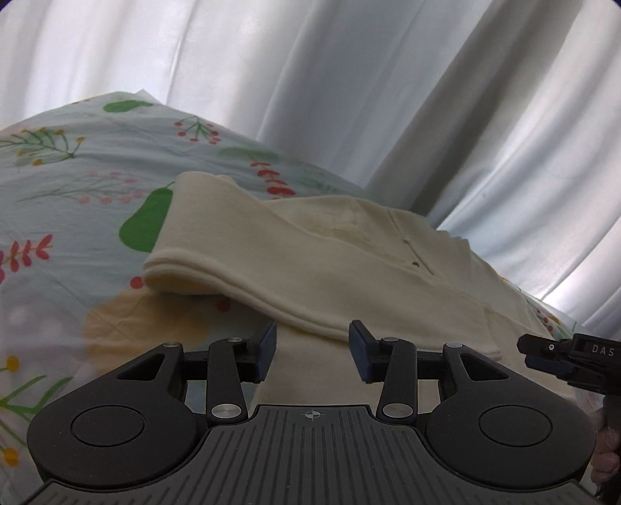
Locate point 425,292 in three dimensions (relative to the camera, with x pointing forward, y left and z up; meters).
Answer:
(0.260, -0.109, -0.034)

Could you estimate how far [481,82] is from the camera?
294 mm

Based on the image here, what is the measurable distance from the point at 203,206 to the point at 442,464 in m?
0.200

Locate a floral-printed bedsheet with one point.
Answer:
(58,187)

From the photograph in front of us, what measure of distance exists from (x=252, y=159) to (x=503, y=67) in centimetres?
37.4

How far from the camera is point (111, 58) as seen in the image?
0.331 m

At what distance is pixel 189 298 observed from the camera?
0.181m

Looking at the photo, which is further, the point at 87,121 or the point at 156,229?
the point at 87,121

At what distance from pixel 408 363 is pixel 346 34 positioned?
0.385 meters

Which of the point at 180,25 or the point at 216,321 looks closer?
the point at 216,321

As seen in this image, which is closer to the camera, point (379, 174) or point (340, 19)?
point (340, 19)

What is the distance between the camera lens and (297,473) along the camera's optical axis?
1.68 inches

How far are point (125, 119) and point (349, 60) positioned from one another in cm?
31.5

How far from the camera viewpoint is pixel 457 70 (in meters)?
0.285

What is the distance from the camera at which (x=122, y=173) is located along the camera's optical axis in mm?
237

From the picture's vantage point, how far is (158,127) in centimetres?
31.6

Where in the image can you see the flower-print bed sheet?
[58, 218]

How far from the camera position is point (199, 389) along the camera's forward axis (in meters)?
0.134

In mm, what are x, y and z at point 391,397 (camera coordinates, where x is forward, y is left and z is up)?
(67, -21, -36)
